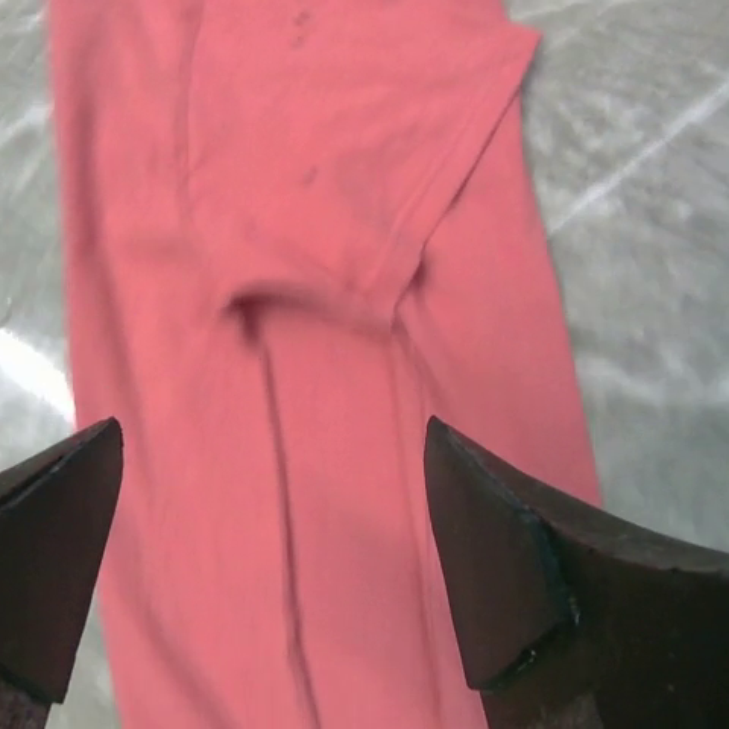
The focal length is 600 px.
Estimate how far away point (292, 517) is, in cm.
32.4
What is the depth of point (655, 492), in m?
0.31
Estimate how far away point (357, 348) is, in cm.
32.3
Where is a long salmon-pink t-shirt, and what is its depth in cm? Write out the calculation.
Pixel: (312, 269)
Edges: (73, 377), (567, 344)
Span in the image = √((567 - 73)² + (377 - 344)²) = 495 px
Actual span ≈ 27.1 cm
Depth = focal length · actual span / span in the image = 600 · 27.1 / 495 = 32.8 cm
